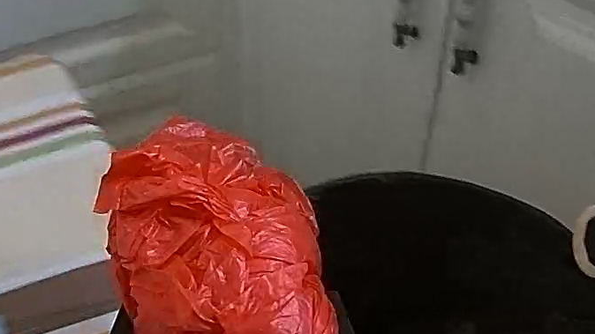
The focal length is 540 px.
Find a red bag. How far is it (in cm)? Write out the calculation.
Position in the image: (213, 235)
Edges: (126, 308), (319, 260)
Apparent span = sqrt((319 - 126)^2 + (308 - 260)^2) = 199 px
Real span: about 4.0 cm
Depth = focal length * real span / apparent span = 540 * 4.0 / 199 = 10.9 cm
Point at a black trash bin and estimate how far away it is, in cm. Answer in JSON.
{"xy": [458, 279], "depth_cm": 37.9}
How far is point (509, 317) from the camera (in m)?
0.35
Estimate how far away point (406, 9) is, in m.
0.48
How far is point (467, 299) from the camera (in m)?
0.38
